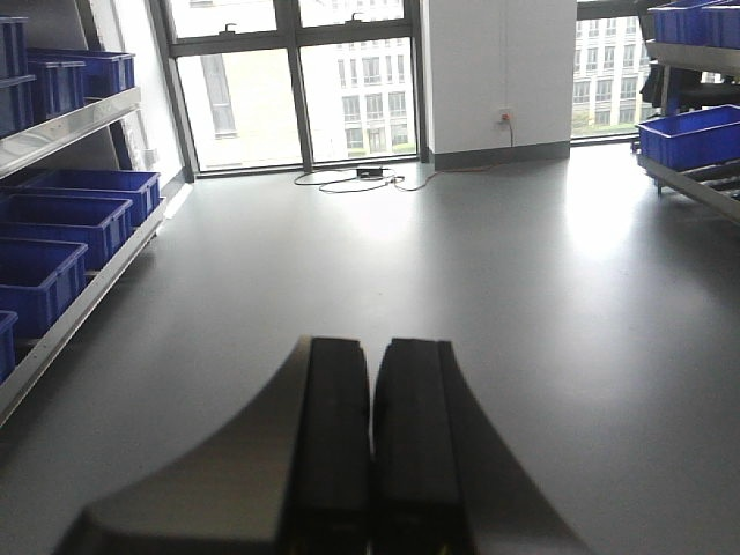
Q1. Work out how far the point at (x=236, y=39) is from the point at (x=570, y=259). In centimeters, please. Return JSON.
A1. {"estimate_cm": 251}

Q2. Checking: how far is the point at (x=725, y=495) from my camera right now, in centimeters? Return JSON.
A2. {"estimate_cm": 118}

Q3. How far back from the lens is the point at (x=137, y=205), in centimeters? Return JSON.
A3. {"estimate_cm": 235}

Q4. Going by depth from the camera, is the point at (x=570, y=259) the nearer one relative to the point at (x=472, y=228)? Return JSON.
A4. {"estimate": true}

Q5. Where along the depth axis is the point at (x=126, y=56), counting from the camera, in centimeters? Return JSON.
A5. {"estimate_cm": 241}

